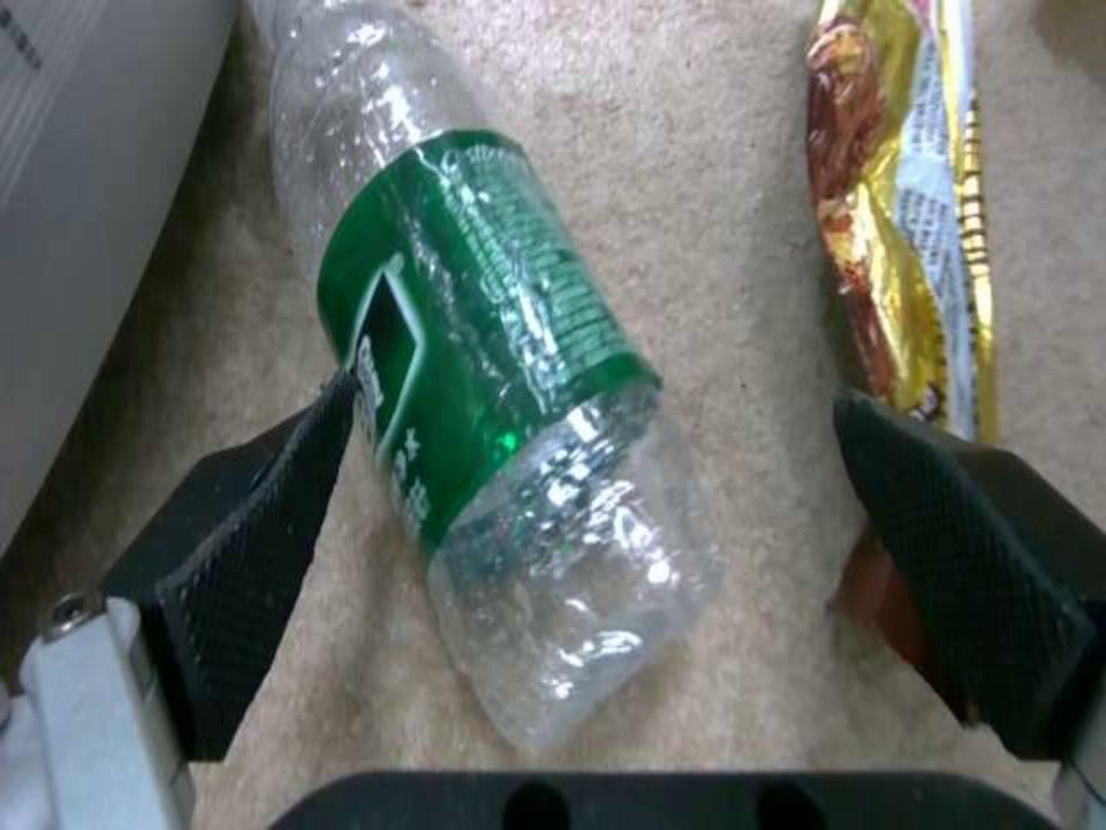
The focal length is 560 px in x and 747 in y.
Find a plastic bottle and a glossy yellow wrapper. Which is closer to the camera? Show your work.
Plastic bottle: at (528, 445), depth ≈ 11.2 cm
Glossy yellow wrapper: at (893, 122), depth ≈ 18.2 cm
Compare the depths: 11.2 < 18.2
Closer to the camera: plastic bottle
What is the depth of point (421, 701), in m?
0.156
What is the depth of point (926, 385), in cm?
15.8
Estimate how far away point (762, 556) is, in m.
0.172
